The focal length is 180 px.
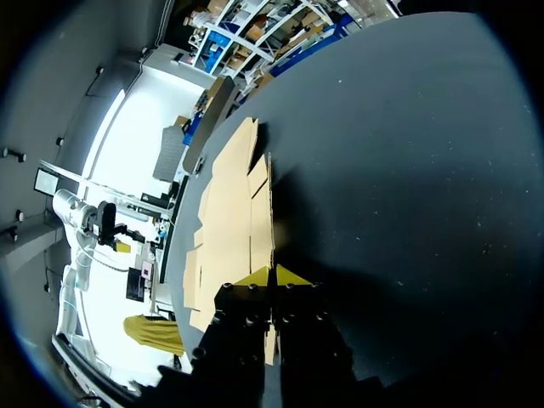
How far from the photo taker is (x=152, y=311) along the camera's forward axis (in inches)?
82.22

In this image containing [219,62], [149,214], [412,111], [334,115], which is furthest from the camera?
[219,62]

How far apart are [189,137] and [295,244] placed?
2.32m

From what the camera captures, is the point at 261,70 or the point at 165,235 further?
the point at 261,70

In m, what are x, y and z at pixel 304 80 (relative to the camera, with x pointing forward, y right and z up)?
(0.222, 0.047, 0.188)

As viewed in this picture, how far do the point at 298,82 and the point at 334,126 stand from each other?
0.15 meters

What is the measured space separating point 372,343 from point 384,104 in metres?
0.17

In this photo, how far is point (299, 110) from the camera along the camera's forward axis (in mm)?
205

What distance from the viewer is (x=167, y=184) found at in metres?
2.81

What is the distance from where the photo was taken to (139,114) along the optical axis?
2380 millimetres

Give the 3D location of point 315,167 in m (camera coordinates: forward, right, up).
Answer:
(0.153, 0.037, 0.032)

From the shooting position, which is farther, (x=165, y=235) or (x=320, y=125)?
(x=165, y=235)

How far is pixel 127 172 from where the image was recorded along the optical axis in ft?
7.82

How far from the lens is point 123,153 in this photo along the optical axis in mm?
2299

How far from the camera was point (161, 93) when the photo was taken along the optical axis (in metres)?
2.52

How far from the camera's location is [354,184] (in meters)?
0.12

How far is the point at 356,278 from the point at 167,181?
3218 mm

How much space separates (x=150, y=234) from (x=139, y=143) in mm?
1687

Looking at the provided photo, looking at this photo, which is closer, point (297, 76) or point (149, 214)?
point (297, 76)

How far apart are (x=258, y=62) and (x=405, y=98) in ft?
10.72

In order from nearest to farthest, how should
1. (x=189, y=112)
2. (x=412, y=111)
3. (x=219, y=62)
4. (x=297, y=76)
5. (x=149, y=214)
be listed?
(x=412, y=111)
(x=297, y=76)
(x=149, y=214)
(x=219, y=62)
(x=189, y=112)

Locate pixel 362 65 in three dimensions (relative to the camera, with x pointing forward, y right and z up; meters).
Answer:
(0.135, 0.098, 0.154)

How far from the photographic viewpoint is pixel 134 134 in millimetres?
2390
